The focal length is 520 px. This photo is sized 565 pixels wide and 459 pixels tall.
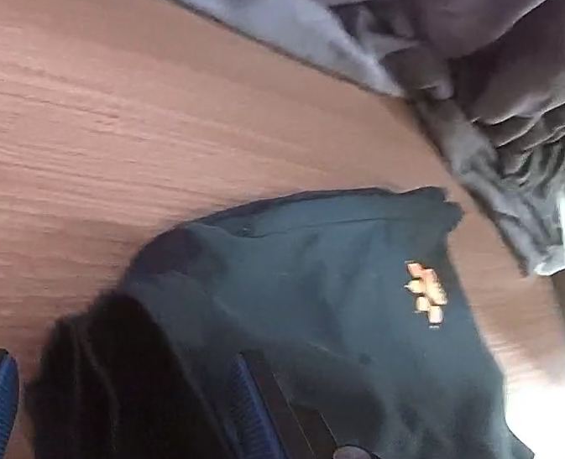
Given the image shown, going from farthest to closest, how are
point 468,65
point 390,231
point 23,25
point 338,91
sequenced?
1. point 468,65
2. point 338,91
3. point 390,231
4. point 23,25

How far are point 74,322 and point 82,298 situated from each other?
0.042 feet

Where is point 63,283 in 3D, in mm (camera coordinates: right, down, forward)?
(-70, 18, 159)

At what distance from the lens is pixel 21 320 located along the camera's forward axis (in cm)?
14.2

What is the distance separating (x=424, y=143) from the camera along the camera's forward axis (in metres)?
0.472

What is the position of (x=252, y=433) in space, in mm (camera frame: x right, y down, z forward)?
(-4, 39, 97)

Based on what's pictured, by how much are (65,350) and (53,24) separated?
5.85 inches

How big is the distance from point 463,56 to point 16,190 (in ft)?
1.392

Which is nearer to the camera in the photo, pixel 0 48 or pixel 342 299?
pixel 0 48

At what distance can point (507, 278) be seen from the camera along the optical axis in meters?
0.517

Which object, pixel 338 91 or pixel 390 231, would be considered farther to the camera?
pixel 338 91

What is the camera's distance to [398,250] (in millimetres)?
309

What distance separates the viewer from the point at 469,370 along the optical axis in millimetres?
316

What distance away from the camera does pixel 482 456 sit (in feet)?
0.908

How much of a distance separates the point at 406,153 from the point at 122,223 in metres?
0.299

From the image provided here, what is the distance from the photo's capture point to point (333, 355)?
223 mm

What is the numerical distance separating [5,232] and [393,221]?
0.731 ft

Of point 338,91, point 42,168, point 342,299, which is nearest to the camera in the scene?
point 42,168

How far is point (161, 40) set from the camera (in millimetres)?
255

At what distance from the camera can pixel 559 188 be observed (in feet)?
1.864

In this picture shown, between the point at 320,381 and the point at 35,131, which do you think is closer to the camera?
the point at 35,131

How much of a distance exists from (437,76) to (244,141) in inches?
10.70

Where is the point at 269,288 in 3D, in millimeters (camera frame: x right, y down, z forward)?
(-5, 23, 211)
